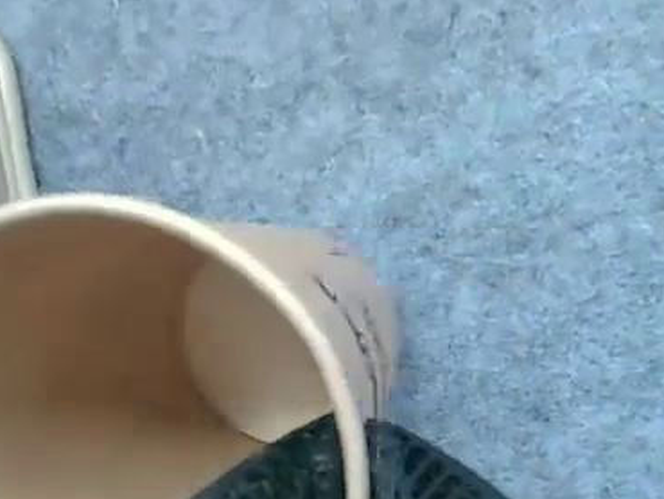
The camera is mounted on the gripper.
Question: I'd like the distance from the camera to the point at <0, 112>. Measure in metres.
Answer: Around 0.213 meters.

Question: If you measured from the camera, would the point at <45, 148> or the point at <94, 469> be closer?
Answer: The point at <94, 469>.

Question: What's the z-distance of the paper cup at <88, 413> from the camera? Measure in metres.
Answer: Around 0.164 meters.

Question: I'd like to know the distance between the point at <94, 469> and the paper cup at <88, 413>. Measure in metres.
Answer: Around 0.011 meters.

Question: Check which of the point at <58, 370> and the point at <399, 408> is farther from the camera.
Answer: The point at <399, 408>.

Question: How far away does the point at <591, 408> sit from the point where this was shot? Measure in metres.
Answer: Around 0.196 meters.

